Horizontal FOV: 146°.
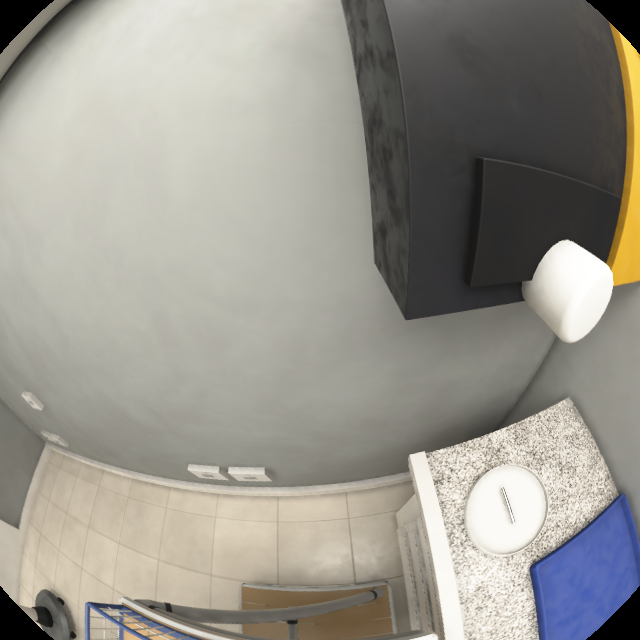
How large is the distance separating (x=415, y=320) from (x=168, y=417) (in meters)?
0.813

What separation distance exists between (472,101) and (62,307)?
0.866 meters

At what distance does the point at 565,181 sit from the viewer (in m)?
0.132

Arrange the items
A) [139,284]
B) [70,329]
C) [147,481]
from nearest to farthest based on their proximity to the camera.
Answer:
[139,284]
[70,329]
[147,481]

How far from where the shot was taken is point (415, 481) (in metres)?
0.465

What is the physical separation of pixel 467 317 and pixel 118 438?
151.1 centimetres

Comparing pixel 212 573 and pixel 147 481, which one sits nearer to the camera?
pixel 212 573

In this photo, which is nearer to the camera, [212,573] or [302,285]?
[302,285]

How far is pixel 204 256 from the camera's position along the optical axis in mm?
388

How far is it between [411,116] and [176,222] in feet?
1.218

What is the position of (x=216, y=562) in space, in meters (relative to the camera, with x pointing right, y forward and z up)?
(-0.590, 0.859, -1.382)

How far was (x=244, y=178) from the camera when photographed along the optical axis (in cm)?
31.7

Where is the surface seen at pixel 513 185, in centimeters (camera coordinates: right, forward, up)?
(16.2, 14.4, 11.3)

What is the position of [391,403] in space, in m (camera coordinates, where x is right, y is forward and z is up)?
(0.208, 0.682, -0.243)

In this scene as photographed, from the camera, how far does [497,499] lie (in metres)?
0.374

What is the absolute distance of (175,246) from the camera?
0.370 metres

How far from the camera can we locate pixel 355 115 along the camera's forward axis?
26.8cm

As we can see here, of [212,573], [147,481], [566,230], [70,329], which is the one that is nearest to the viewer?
[566,230]

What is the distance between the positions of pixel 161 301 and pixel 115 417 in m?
0.740

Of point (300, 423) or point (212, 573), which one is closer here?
point (300, 423)

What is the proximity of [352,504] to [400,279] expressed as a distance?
1.401 metres

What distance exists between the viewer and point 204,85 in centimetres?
21.8

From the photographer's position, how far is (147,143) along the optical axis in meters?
0.256
